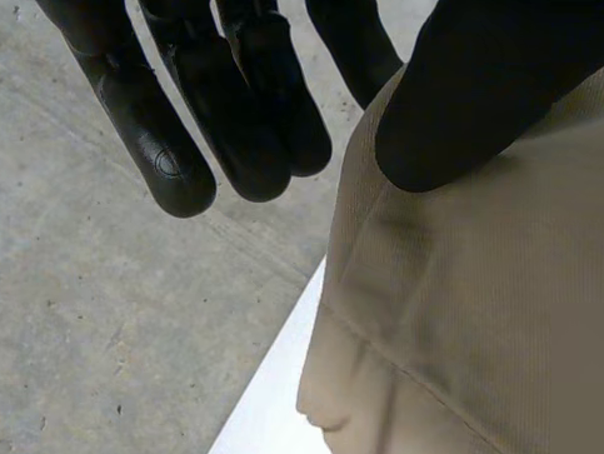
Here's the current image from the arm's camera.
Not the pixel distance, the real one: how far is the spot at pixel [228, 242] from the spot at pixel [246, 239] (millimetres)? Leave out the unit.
21
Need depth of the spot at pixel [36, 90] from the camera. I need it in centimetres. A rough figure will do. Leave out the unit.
49
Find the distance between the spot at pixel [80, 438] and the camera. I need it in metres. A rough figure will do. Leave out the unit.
0.47
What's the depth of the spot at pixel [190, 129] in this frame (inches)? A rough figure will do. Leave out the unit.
21
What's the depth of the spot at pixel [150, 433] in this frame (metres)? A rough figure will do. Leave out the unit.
0.49
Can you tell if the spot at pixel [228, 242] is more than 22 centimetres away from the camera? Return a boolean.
true
